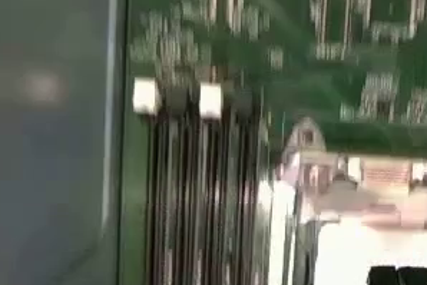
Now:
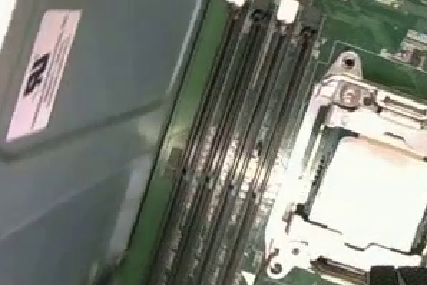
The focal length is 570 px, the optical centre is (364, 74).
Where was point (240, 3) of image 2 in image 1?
[153, 107]
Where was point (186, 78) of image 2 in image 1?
[122, 204]
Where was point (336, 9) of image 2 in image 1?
[272, 77]
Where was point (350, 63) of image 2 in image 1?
[308, 136]
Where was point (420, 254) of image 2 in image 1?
out of view
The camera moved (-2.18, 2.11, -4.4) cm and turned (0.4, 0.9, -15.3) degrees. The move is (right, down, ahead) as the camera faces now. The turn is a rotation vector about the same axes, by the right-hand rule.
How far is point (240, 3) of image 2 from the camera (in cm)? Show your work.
Match in image 1: (153, 107)
Lens distortion: small
Corrected for the turn = (153, 107) rotated by (-0.4, -0.9, 15.3) degrees = (141, 53)
Disparity in x = 141 − 240 = -99 px
Pixels from centre = 141 − 364 = -223 px
Depth = (focal length × move right − pixels from centre × move ahead) ÷ disparity = (570 × (-2.18) − (-223) × (-4.4)) ÷ (-99) = (-1242.6 − 981.2) ÷ (-99) = -2223.8 ÷ (-99) = 22.5 cm
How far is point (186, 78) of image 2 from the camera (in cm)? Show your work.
Match in image 1: (122, 204)
Lens distortion: small
Corrected for the turn = (122, 204) rotated by (-0.4, -0.9, 15.3) degrees = (85, 139)
Disparity in x = 85 − 186 = -101 px
Pixels from centre = 85 − 364 = -279 px
Depth = (focal length × move right − pixels from centre × move ahead) ÷ disparity = (570 × (-2.18) − (-279) × (-4.4)) ÷ (-101) = (-1242.6 − 1227.6) ÷ (-101) = -2470.2 ÷ (-101) = 24.5 cm
